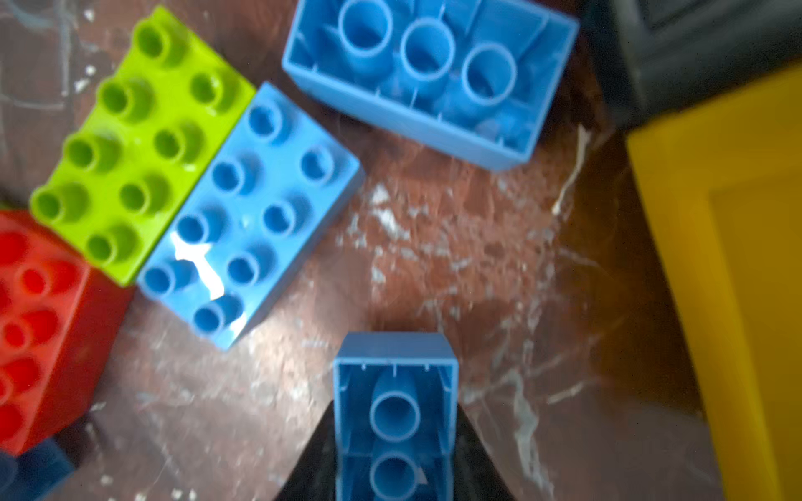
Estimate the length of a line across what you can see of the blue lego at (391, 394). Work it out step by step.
Physical span ≈ 3.3 cm
Opposite edges: (334, 394), (456, 394)
Apparent span = 456 − 334 = 122 px
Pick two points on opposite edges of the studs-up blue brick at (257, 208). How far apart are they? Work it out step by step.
Physical span ≈ 6.3 cm
Opposite edges: (180, 316), (319, 124)
Apparent span = √((319 − 180)² + (316 − 124)²) = 237 px
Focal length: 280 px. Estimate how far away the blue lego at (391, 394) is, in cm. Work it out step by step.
Depth = focal length × physical span / apparent span = 280 × 3.3 / 122 = 7.6 cm
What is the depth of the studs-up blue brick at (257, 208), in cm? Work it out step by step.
Depth = focal length × physical span / apparent span = 280 × 6.3 / 237 = 7.4 cm
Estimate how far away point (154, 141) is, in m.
0.071
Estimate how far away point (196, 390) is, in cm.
10.3
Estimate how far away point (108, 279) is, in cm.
8.7
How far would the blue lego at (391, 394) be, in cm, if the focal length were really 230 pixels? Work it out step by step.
Depth = focal length × physical span / apparent span = 230 × 3.3 / 122 = 6.2 cm
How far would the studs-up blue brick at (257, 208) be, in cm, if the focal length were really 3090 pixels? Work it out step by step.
Depth = focal length × physical span / apparent span = 3090 × 6.3 / 237 = 82.1 cm
